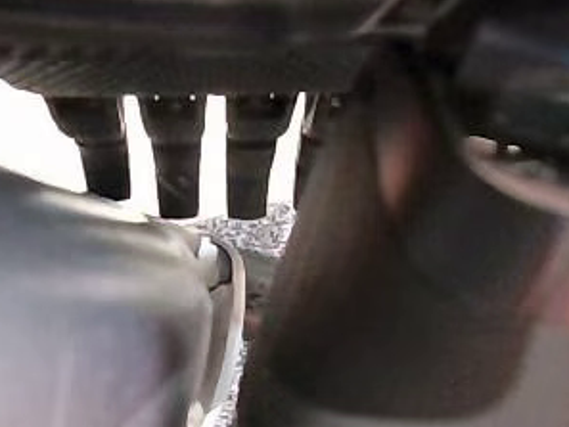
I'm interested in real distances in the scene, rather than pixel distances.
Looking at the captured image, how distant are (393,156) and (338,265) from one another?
1.4 centimetres

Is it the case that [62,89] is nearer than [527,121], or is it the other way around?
[527,121]

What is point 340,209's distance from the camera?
6.4 centimetres

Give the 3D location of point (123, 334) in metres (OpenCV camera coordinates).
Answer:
(-0.024, 0.018, 0.083)

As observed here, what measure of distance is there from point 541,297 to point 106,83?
0.07 meters

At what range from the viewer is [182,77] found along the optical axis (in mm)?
83

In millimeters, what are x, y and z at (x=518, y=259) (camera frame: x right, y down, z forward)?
(21, 4, 54)

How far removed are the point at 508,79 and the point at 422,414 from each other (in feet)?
0.12

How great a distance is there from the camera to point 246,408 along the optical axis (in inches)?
3.20

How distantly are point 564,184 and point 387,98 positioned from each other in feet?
0.06

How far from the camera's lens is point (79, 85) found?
3.41 inches

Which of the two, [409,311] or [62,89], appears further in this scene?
[62,89]

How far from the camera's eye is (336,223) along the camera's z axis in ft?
0.21

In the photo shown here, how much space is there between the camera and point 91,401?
0.07 metres

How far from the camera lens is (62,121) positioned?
0.395ft

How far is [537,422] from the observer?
0.06 metres

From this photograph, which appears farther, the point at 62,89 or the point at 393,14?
the point at 62,89

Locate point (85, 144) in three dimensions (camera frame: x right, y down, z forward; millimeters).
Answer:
(-46, -16, 132)

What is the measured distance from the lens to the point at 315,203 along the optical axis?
69 mm

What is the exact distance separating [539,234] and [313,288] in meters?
0.03
